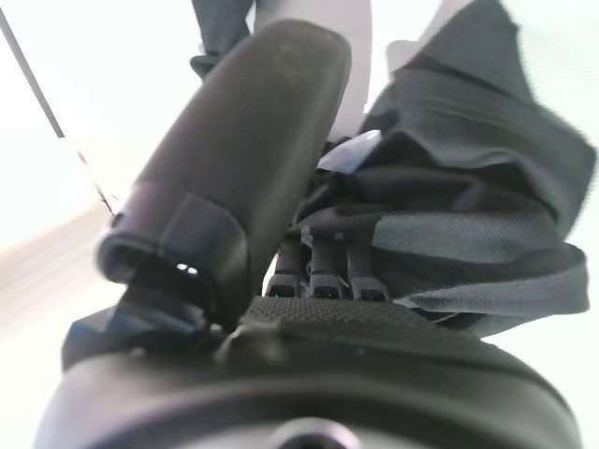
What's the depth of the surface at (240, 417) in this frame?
41 mm
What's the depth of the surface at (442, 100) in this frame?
151 mm
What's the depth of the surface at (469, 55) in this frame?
145 mm
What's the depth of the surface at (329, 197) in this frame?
190 mm
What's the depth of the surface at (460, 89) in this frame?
148 mm
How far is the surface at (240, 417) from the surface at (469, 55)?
186 mm
